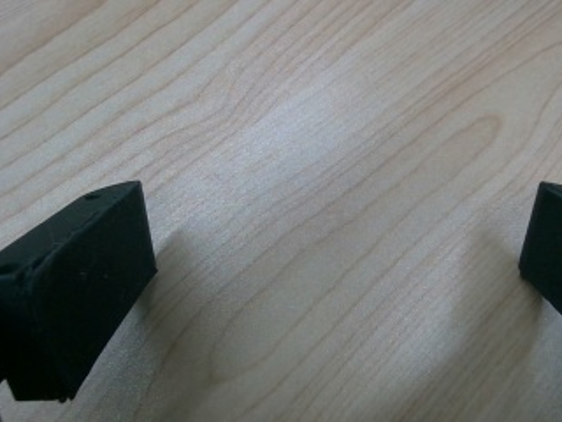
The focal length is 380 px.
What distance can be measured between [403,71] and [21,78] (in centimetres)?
11.8

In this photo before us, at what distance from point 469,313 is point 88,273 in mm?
81

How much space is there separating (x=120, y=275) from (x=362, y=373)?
0.056 metres

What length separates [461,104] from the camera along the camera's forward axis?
0.110m

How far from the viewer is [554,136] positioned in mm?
104

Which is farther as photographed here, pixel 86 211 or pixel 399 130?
pixel 399 130

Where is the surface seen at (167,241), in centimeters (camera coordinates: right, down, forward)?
(-2.9, 0.8, 10.0)

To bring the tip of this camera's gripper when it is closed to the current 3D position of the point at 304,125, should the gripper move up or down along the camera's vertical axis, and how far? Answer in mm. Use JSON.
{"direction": "up", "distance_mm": 20}

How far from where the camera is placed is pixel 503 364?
8.3 cm

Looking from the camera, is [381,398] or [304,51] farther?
[304,51]

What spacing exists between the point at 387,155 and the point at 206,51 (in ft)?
0.217

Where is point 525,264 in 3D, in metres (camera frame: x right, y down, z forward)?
(0.060, 0.013, 0.088)

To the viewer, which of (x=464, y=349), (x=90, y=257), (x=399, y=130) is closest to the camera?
(x=90, y=257)

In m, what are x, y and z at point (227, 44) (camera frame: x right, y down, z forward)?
(-0.017, -0.053, 0.123)

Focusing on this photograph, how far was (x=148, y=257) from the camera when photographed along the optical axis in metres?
0.085

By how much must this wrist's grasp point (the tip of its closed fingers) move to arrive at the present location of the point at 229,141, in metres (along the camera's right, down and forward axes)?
(-0.028, -0.015, 0.003)

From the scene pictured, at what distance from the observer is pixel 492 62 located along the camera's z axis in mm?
115

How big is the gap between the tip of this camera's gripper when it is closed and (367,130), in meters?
0.022

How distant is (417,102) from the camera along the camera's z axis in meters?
0.111

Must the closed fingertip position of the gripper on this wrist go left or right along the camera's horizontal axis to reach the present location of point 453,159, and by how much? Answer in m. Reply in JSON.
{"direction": "right", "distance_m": 0.035}

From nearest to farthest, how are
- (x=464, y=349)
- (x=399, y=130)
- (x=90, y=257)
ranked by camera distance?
(x=90, y=257), (x=464, y=349), (x=399, y=130)

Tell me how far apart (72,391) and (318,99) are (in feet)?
0.301

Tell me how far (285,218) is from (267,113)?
0.034 metres

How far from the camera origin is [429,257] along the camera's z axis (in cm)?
9.4

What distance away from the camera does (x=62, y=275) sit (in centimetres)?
5.8

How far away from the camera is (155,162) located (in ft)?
0.358

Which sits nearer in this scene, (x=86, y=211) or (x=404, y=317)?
(x=86, y=211)
